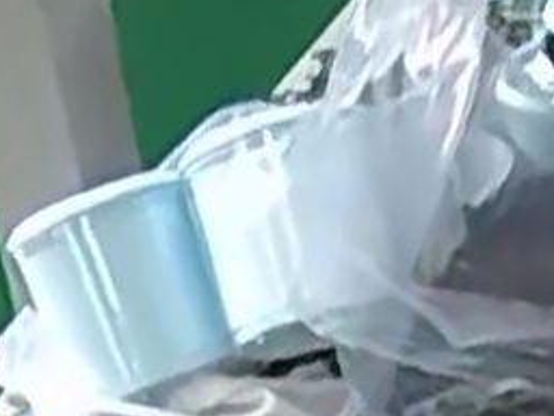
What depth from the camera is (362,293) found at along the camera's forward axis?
415mm

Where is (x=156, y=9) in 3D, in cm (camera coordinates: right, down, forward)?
(-10.5, -17.4, 149.8)

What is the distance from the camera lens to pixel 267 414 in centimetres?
46.4

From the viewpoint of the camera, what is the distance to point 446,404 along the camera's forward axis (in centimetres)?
42.6

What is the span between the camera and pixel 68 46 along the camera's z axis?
0.52m

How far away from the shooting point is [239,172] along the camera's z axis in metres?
0.46

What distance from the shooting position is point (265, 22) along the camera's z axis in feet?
4.99

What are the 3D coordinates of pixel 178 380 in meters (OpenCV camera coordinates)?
(-0.028, 0.048, 0.475)

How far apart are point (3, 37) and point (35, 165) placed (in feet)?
0.14

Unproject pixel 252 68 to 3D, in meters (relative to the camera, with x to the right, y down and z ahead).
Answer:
(-0.023, -0.128, 1.556)

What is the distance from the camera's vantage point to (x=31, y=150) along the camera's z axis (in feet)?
1.74

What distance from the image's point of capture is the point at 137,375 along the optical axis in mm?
470

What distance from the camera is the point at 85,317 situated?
477 millimetres
